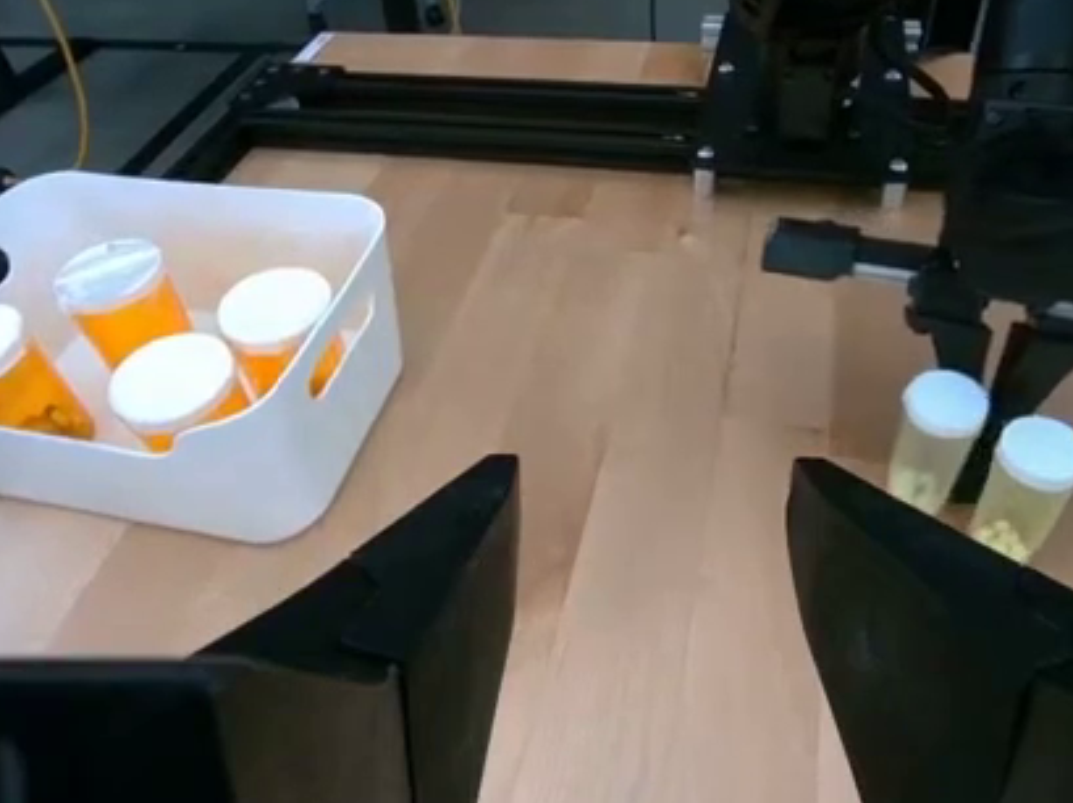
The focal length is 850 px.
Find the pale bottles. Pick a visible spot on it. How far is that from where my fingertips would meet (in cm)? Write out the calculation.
Where the fingertips would meet: at (658, 503), depth ~ 11.0 cm
Pale bottles: at (1029, 489), depth ~ 28.1 cm
Ahead = object depth - fingertip depth = 28.1 - 11.0 = 17.1 cm
Right of the fingertips ~ 14.0 cm
Down from the fingertips ~ 2.6 cm
Distance = sqrt(ahead**2 + right**2 + down**2) = sqrt(17.1**2 + 14.0**2 + 2.6**2) = 22.3 cm
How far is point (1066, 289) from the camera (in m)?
0.267
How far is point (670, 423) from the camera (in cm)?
37.5
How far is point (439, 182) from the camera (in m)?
0.526
